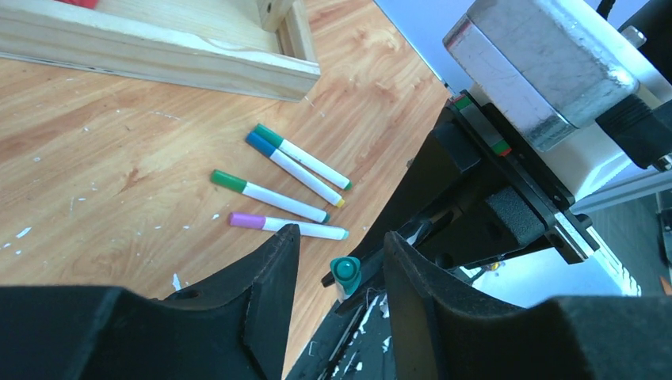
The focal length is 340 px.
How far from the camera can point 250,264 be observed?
3.83 inches

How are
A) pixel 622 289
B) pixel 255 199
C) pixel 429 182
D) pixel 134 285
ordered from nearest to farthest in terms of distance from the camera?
1. pixel 429 182
2. pixel 134 285
3. pixel 255 199
4. pixel 622 289

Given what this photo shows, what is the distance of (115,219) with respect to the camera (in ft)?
0.836

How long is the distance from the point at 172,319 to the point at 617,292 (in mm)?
915

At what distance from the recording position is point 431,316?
0.064 metres

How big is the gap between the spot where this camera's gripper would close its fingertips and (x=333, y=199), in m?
0.220

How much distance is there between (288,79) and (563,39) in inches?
12.41

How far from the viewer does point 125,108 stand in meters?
0.289

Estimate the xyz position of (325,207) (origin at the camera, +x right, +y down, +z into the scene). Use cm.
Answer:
(-1.8, 1.4, 36.9)

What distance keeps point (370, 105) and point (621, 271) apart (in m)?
0.723

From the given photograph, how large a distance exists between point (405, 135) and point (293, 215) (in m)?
0.236

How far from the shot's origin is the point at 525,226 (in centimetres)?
12.1

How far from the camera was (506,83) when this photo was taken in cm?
8.3

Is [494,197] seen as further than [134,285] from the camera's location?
No

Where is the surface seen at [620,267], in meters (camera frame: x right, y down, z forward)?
(0.630, 0.169, 0.766)

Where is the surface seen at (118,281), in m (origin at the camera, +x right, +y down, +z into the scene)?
(-0.160, 0.063, 0.242)

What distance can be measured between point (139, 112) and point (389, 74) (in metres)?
0.369

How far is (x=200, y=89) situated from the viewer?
0.336 meters

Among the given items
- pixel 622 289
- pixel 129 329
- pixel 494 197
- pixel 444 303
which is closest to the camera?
pixel 129 329

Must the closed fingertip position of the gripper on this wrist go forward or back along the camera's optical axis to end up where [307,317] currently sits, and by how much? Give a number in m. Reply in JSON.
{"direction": "forward", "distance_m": 0.163}

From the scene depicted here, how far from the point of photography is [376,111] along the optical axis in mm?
481

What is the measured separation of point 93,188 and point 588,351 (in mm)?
306

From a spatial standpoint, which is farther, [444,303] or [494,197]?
[494,197]

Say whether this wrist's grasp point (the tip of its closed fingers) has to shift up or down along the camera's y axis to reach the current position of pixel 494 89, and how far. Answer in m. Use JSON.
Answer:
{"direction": "up", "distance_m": 0.044}

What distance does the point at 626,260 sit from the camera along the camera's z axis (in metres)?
3.139

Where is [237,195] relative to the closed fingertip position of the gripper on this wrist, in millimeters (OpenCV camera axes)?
(-96, -16, 168)

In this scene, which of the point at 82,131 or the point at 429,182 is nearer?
the point at 429,182
